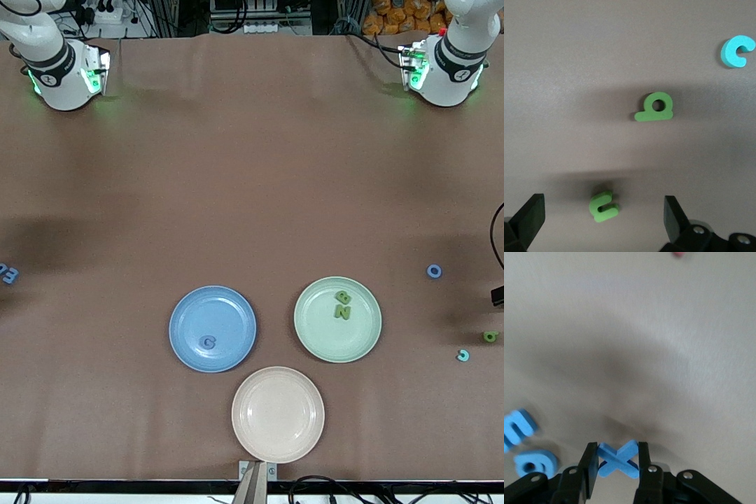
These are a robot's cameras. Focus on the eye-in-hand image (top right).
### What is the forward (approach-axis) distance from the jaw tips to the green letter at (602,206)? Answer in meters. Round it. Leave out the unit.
0.03

